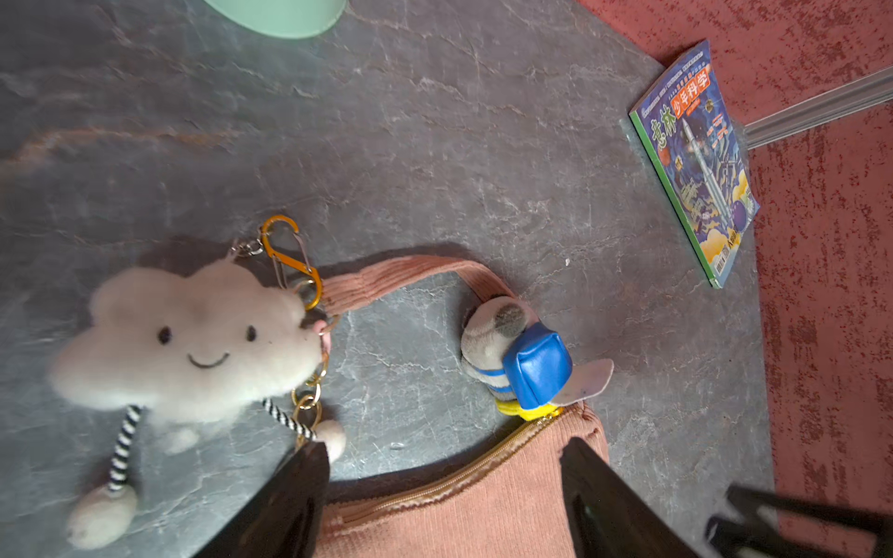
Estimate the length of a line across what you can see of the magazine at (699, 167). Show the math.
True size: about 26.9 cm
Opposite edges: (666, 70), (732, 264)
Size in pixels = sqrt((732 - 666)^2 + (264 - 70)^2) = 205 px
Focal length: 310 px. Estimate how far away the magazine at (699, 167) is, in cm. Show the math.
Distance = focal length * true size / size in pixels = 310 * 26.9 / 205 = 40.7 cm
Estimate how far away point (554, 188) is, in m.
0.306
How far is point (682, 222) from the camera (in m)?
0.408
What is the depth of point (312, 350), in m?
0.163
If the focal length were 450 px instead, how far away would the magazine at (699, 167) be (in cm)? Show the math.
Distance = focal length * true size / size in pixels = 450 * 26.9 / 205 = 59.0 cm
